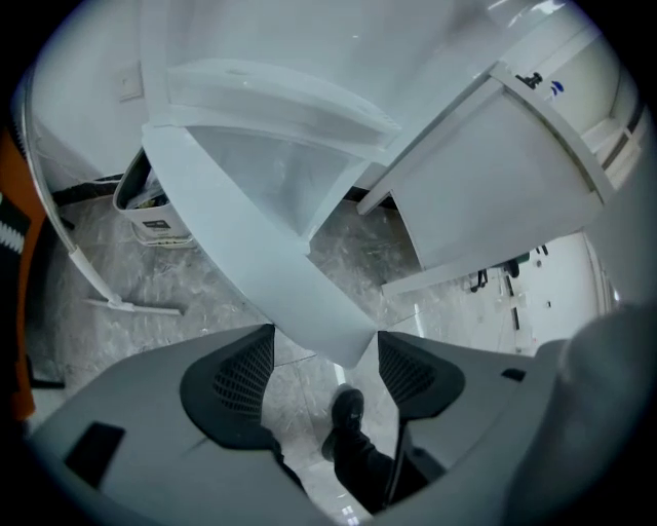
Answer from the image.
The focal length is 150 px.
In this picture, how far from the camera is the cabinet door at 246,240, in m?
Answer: Roughly 0.081 meters
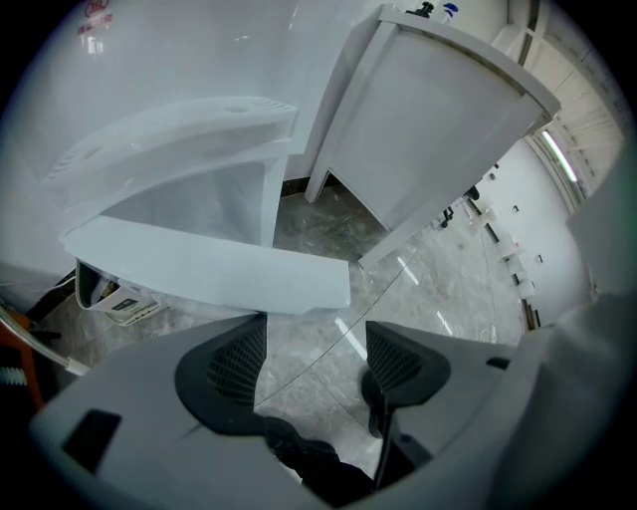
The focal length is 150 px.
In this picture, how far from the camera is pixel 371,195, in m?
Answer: Roughly 0.505 meters
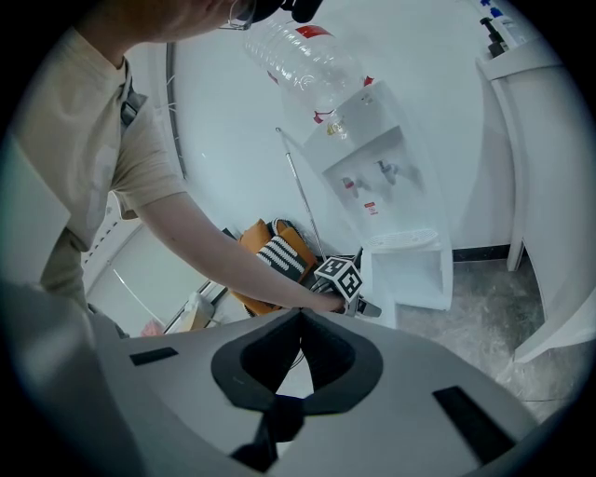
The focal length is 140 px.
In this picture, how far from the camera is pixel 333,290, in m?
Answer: Roughly 0.304 meters
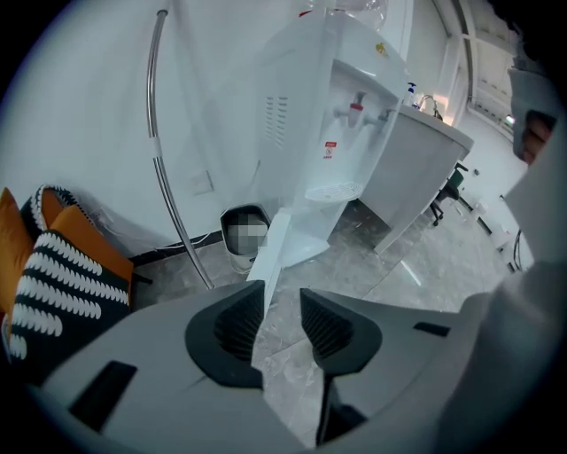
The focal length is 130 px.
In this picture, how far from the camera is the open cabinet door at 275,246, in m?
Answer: Roughly 0.303 meters
